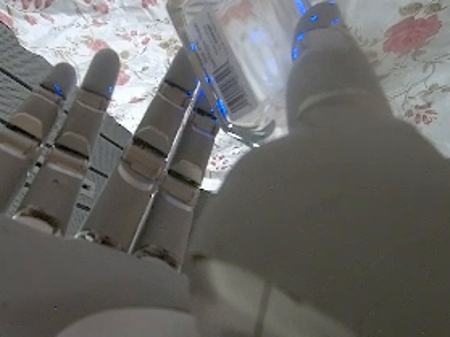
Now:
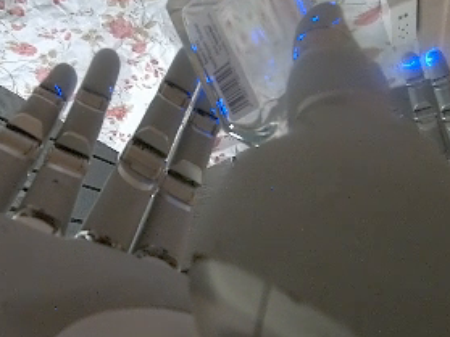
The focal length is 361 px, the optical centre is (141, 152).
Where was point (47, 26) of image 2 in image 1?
[128, 28]
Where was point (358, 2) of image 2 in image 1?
out of view
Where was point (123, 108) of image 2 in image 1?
hidden
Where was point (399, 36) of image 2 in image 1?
out of view
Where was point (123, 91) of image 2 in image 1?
hidden
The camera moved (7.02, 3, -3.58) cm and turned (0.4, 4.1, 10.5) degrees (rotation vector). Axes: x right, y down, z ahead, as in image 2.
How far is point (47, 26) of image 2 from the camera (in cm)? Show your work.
In image 1: (128, 28)
Lens distortion: small, but non-square pixels can throw off triangulation
Estimated depth ≈ 67.8 cm
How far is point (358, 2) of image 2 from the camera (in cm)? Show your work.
In image 1: out of view, so can't triangulate
Estimated depth ≈ 73.8 cm
